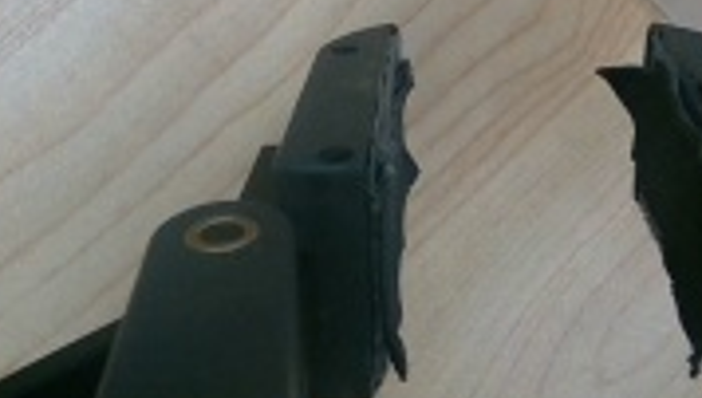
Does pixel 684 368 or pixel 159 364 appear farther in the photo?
pixel 684 368

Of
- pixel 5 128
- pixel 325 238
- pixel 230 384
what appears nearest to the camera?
pixel 230 384

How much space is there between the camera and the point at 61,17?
176 millimetres

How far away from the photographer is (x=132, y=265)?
176 mm

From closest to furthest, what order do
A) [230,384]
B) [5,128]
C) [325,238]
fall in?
[230,384], [325,238], [5,128]

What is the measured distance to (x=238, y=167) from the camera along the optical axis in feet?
0.578

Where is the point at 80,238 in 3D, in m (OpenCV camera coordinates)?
(-0.052, 0.007, 0.176)

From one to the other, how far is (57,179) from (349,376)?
10.7cm

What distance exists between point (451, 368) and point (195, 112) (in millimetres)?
73

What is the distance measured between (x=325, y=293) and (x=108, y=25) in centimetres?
11.0

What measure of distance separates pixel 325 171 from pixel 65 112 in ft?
0.354

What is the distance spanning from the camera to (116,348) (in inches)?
2.64

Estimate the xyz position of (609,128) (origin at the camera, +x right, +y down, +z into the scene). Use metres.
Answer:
(0.055, -0.015, 0.178)

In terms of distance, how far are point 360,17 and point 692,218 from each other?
0.330 ft

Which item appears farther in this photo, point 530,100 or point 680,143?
point 530,100

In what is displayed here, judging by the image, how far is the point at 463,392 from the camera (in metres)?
0.177

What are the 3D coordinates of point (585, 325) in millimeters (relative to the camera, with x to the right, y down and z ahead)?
(49, 26, 178)

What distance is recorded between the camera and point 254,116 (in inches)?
6.94

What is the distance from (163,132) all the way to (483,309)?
0.242ft

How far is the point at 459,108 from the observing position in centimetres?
17.7

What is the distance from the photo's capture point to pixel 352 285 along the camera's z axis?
85mm

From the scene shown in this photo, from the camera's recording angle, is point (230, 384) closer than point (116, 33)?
Yes

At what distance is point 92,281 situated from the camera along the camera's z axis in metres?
0.176
